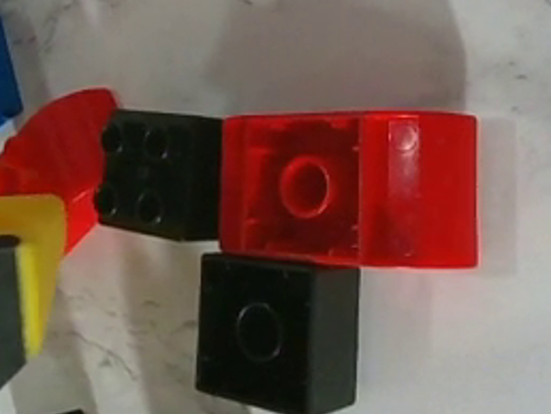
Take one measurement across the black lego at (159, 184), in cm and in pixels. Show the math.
Real span ≈ 3.0 cm
Edges: (156, 235), (164, 114)
Apparent span = √((164 - 156)² + (235 - 114)²) = 121 px
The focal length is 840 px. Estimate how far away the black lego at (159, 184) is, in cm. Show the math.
Distance from the camera = focal length × real span / apparent span = 840 × 3.0 / 121 = 20.8 cm
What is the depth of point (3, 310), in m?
0.192
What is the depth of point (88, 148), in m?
0.238
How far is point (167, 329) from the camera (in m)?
0.231
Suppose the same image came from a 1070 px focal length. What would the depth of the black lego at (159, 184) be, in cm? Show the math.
Distance from the camera = focal length × real span / apparent span = 1070 × 3.0 / 121 = 26.5 cm
